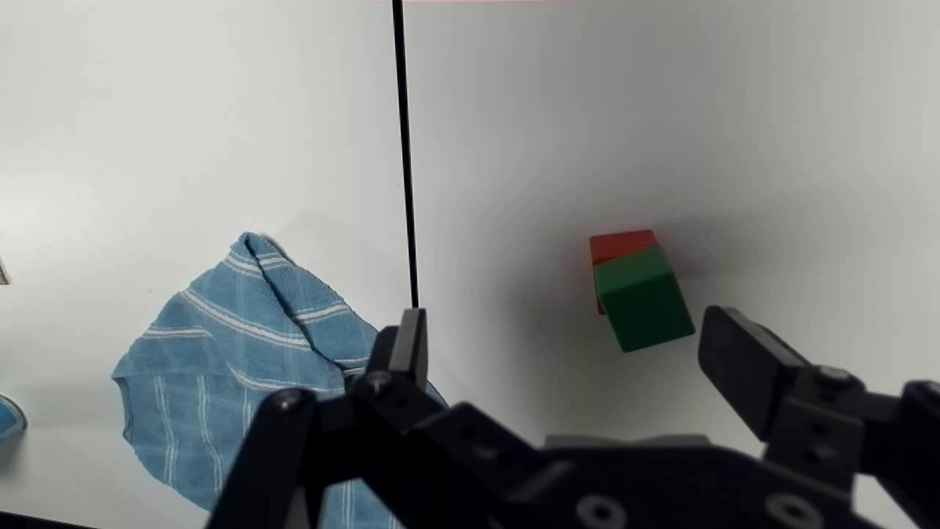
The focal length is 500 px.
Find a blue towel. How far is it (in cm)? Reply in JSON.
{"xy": [219, 322], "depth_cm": 46.7}
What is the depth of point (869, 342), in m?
0.413
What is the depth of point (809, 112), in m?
0.355
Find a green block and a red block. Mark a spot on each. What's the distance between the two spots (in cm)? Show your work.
Green block: at (647, 309), depth ≈ 32.9 cm
Red block: at (623, 243), depth ≈ 39.5 cm
Offset in the image plane ≈ 4.6 cm
Depth offset = 39.5 − 32.9 = 6.6 cm
Straight-line distance = √(offset in the image plane² + depth offset²) = √(4.6² + 6.6²) = 8.0 cm
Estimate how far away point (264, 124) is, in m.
0.434
